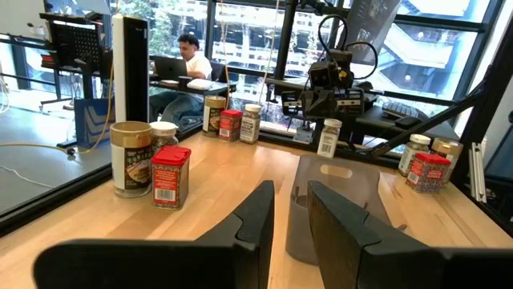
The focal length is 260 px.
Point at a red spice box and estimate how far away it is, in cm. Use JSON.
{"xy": [170, 160], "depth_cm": 38.0}
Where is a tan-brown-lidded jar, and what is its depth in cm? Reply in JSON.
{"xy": [131, 132], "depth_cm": 37.8}
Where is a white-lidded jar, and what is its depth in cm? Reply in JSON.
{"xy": [330, 132], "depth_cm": 68.7}
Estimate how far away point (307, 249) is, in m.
0.315
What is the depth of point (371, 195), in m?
0.441
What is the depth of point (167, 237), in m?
0.343
